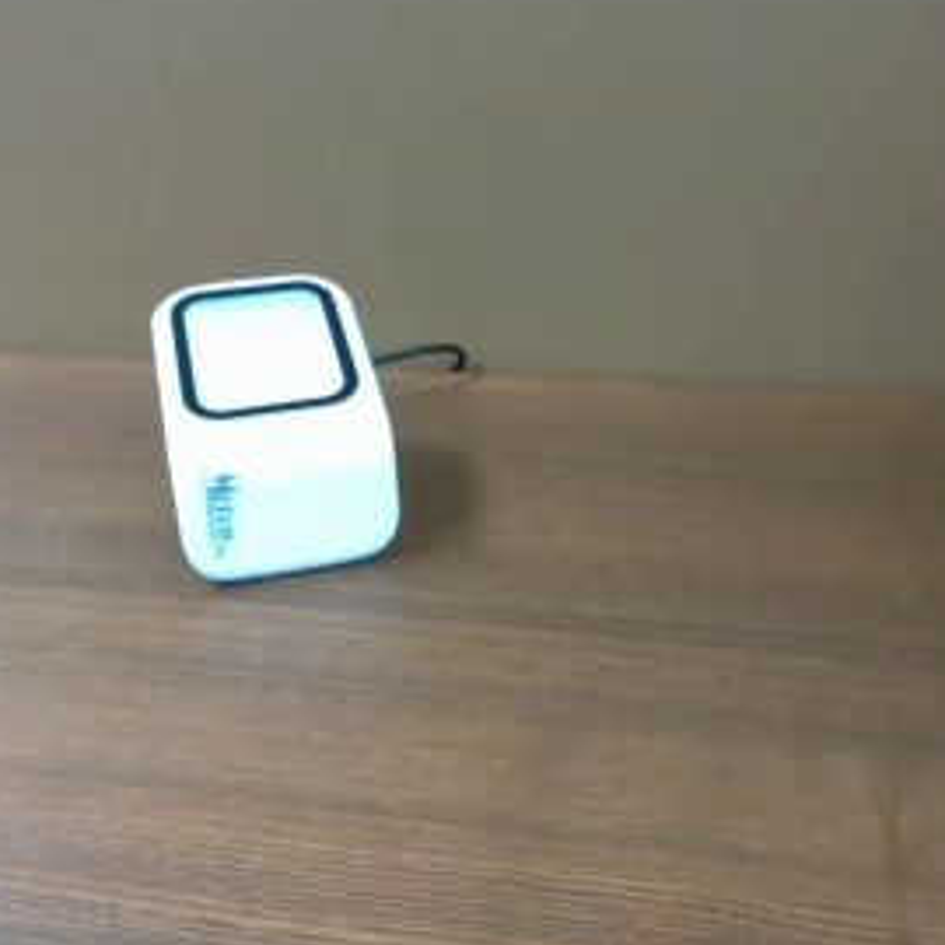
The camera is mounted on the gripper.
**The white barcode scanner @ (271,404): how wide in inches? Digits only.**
3.4

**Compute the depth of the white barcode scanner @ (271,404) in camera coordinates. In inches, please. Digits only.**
18.2

